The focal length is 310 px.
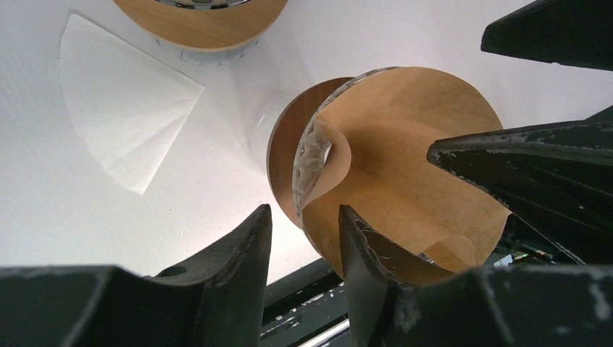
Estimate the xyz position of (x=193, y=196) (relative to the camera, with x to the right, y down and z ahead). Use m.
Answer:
(-0.113, 0.021, 0.305)

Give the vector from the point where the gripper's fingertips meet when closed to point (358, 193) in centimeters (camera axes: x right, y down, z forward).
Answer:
(3.0, -0.7, 2.6)

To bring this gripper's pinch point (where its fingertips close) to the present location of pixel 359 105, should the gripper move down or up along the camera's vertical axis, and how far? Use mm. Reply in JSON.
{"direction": "up", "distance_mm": 50}

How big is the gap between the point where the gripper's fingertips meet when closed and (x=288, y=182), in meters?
0.028

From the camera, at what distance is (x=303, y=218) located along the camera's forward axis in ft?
0.430

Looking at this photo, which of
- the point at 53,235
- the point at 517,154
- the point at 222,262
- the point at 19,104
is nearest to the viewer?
the point at 222,262

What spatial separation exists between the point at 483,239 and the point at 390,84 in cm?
8.7

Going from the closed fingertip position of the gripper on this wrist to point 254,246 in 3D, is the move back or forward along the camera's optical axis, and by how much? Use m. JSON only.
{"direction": "back", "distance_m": 0.053}

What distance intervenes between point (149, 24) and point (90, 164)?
0.161 metres

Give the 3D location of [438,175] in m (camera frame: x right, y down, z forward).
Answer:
(0.068, 0.000, 0.162)

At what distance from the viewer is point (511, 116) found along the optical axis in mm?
393

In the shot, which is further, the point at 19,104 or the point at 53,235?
the point at 53,235

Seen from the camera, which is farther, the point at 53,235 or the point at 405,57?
the point at 405,57

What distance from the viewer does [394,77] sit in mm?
131

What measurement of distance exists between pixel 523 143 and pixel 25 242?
37.1cm

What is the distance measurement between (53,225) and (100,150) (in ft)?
0.262

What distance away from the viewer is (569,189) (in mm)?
101

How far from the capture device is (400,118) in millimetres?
160

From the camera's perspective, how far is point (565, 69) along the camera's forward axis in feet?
1.320

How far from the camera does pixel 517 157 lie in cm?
10.3

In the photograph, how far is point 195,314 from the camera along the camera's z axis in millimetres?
51

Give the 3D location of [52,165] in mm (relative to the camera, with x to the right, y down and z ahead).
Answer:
(-223, -8, 268)

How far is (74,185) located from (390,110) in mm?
281

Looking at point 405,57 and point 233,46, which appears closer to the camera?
point 233,46

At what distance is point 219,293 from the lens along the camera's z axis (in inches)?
2.38

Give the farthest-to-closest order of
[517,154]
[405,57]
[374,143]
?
[405,57] → [374,143] → [517,154]

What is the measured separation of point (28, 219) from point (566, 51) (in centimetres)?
39.9
